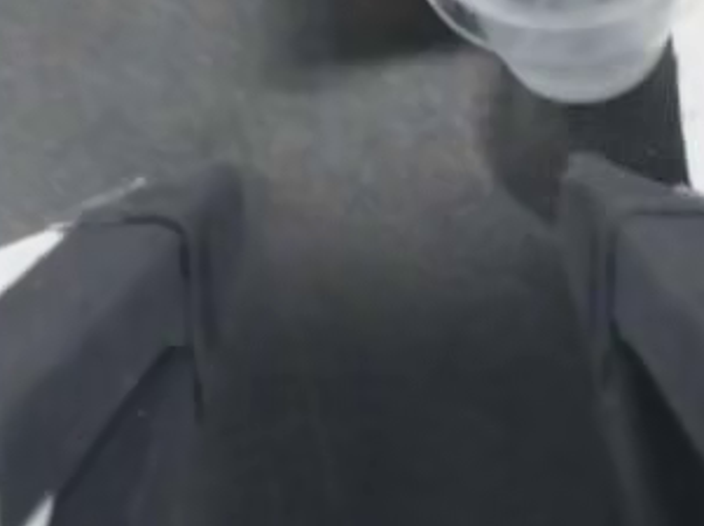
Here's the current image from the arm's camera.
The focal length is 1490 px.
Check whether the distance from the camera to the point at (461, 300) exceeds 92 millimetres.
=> yes
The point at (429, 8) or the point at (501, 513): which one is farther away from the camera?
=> the point at (429, 8)
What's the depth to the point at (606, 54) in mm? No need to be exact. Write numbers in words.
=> two hundred seventeen millimetres
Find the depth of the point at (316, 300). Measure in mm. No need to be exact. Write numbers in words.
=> two hundred twenty-eight millimetres
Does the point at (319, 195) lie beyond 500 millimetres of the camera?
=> no
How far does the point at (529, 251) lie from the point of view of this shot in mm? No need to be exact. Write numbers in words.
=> two hundred twenty-four millimetres
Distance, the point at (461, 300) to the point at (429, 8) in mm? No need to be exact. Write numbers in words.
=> fifty-five millimetres
